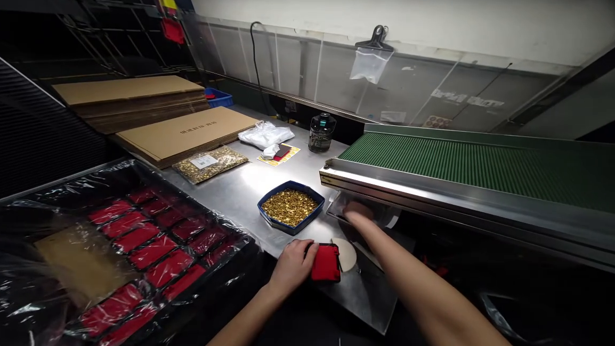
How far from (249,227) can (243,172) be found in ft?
0.962

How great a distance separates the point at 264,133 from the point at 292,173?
1.066 ft

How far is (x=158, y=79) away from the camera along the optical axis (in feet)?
2.928

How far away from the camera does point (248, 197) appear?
56.9 cm

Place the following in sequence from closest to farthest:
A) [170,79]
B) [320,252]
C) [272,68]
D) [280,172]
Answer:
[320,252] < [280,172] < [272,68] < [170,79]

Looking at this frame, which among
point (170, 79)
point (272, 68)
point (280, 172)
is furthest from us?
point (170, 79)

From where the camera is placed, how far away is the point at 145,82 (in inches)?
33.29

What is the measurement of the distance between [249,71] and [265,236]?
100.9cm

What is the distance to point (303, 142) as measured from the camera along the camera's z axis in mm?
840

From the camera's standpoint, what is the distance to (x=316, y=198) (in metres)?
0.530

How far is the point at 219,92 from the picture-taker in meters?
1.130

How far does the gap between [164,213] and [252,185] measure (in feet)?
0.949

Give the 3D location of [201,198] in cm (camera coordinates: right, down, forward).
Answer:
(-35.6, 11.3, 56.9)

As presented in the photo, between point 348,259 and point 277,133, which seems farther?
point 277,133

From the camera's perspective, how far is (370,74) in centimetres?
54.7

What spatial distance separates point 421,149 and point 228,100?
118.4 centimetres

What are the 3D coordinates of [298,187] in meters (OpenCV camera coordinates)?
(-0.028, 0.061, 0.548)

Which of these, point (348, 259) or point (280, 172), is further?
point (280, 172)

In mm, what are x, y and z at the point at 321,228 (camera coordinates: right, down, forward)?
(45, 230, 516)

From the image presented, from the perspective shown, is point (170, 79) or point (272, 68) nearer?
point (272, 68)

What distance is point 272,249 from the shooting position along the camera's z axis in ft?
1.512

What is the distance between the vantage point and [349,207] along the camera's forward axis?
466 mm

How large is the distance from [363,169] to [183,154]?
70.4cm
